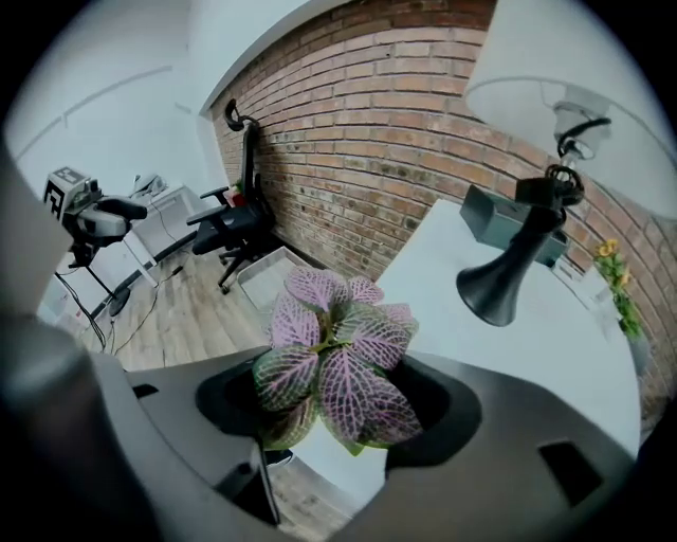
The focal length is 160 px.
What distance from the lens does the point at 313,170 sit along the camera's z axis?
2.431ft

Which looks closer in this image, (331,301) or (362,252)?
(331,301)

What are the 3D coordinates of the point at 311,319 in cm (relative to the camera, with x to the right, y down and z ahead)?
(-1.4, 2.8, 8.7)

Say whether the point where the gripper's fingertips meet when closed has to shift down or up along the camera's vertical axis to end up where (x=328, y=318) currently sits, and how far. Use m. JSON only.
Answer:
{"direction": "up", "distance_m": 0.025}

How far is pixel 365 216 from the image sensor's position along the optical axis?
0.703 meters

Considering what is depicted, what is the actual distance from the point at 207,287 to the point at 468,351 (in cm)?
161.0

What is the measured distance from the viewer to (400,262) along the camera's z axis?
0.224 meters

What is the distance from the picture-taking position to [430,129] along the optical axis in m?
0.351

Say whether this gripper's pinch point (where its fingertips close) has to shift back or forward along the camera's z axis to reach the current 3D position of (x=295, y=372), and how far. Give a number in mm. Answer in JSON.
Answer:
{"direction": "back", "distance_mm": 35}

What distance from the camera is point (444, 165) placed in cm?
38.8

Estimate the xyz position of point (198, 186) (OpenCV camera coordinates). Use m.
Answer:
(-1.665, -0.987, 1.454)

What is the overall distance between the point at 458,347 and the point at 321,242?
0.983 m

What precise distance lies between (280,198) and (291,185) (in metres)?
0.196

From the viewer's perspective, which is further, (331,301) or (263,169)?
(263,169)

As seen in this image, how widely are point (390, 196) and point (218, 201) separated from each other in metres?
2.166

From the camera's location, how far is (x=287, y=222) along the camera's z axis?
1201 mm

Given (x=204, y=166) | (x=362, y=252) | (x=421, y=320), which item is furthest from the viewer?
(x=204, y=166)

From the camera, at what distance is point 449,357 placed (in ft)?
0.410

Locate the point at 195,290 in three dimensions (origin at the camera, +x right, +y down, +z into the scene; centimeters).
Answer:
(-123.5, 18.9, 113.1)

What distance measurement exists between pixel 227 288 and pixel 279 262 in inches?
25.60

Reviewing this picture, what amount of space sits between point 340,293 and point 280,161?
106.8cm

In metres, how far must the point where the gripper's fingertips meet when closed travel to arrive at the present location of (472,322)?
0.167

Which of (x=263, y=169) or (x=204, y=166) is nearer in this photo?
(x=263, y=169)

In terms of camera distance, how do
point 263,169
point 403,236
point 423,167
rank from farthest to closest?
point 263,169 > point 403,236 > point 423,167

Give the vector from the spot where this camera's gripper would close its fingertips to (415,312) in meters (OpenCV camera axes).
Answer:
(0.093, -0.005, 0.057)

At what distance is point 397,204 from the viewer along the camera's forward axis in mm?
574

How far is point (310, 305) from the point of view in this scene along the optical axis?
0.300ft
